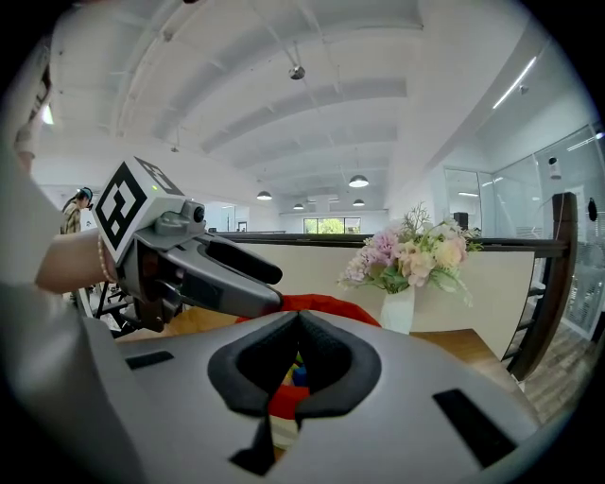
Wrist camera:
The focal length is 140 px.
<question>Find the distance between the red container at column 326, row 306 and the camera. [feet] Reply in plain English.</question>
<answer>Measured from the camera, the red container at column 326, row 306 is 0.7ft away.</answer>
<question>How far is the point at column 210, row 195 from where the picture was taken? [feet] Reply in plain English.</question>
<answer>The picture puts the point at column 210, row 195 at a depth of 13.8ft.</answer>
<question>How far back from the point at column 238, row 141 is the point at column 358, row 227 along the optical axis? [feet] Reply in plain English.</question>
<answer>The point at column 358, row 227 is farther from the camera than the point at column 238, row 141 by 6.9ft.</answer>
<question>What's the distance to the point at column 362, row 154 from the camera position? [feet] Reply in plain English.</question>
<answer>From the lens, the point at column 362, row 154 is about 12.3ft away.</answer>
<question>Do you think the point at column 287, row 222 or the point at column 414, row 328 is closer to the camera? Reply in plain English.</question>
<answer>In the comparison between the point at column 287, row 222 and the point at column 414, row 328, the closer to the camera is the point at column 414, row 328.</answer>
<question>Estimate the real-world distance between the point at column 358, row 227 and the point at column 297, row 167. [feet] Reply in plain English.</question>
<answer>The direct distance between the point at column 358, row 227 and the point at column 297, row 167 works out to 10.7ft.</answer>
